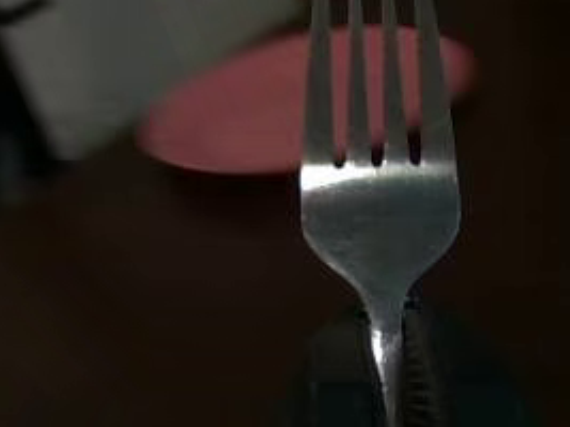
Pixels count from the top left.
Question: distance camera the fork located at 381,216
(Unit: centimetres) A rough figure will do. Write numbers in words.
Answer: twelve centimetres

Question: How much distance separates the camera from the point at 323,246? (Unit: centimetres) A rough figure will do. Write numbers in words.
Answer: twelve centimetres

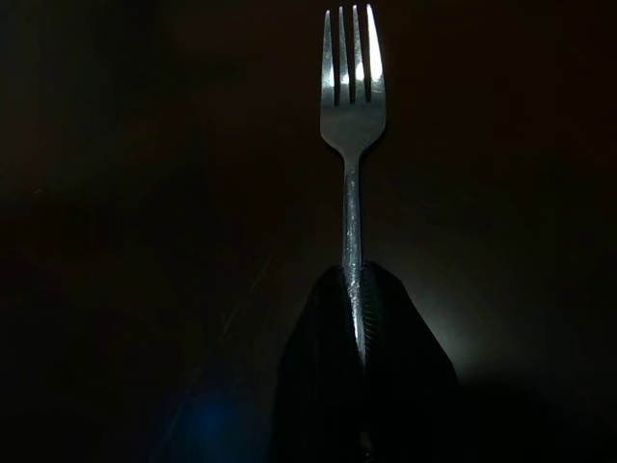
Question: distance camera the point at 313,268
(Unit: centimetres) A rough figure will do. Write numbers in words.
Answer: ten centimetres

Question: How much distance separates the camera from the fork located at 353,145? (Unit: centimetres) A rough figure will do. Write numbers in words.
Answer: eleven centimetres

